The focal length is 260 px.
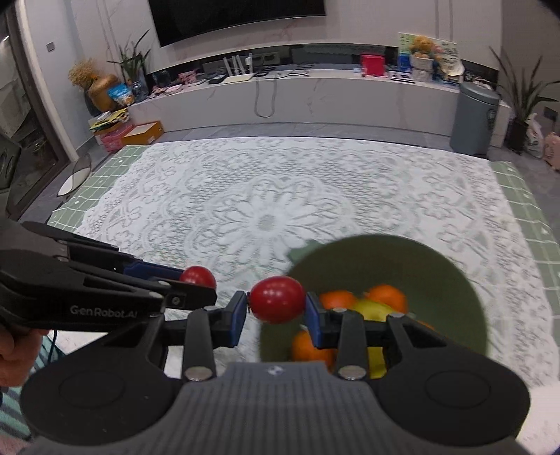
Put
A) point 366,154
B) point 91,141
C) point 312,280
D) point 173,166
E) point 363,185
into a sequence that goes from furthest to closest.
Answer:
point 91,141 > point 173,166 > point 366,154 > point 363,185 > point 312,280

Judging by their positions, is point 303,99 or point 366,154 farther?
point 303,99

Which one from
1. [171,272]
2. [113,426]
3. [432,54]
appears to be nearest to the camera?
[113,426]

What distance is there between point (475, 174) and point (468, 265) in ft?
0.827

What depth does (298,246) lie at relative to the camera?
35.7 cm

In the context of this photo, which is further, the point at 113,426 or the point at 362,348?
the point at 362,348

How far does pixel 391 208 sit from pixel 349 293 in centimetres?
19.4

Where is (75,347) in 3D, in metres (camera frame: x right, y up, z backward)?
(-0.302, -0.167, -0.282)

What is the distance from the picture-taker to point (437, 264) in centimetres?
22.0

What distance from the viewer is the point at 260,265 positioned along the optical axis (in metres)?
0.345

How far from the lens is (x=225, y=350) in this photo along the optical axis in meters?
0.270

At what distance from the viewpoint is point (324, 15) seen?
3.694ft

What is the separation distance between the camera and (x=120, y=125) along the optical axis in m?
1.773

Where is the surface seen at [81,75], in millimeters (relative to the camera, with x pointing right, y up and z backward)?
(-1813, 1497, -1577)

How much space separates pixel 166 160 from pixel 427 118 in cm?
146.1

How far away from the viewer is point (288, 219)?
0.396 m

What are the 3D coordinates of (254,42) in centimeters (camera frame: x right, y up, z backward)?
(-14.9, 132.2, -144.0)

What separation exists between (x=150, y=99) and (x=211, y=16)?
812 millimetres

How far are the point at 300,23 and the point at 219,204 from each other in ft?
5.146

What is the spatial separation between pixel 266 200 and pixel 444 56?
1620 mm

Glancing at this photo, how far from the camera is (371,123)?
1.433 metres

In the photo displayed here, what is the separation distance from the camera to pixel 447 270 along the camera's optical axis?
0.691ft

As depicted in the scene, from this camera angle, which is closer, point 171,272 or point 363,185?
point 171,272
